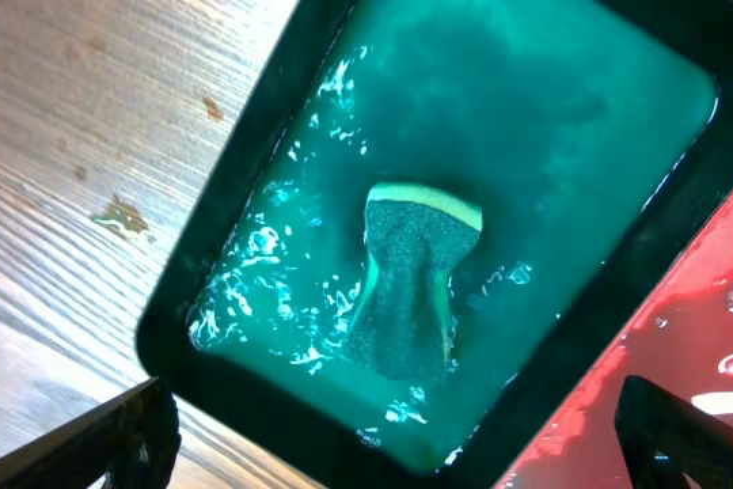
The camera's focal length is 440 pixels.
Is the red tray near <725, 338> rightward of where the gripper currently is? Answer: Yep.
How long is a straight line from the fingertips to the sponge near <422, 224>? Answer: ~0.113 m.
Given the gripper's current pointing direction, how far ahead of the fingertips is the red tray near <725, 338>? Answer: ~0.109 m.
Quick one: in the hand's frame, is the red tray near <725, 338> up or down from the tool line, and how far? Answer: Down: 0.069 m.
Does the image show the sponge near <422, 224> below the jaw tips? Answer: Nope.
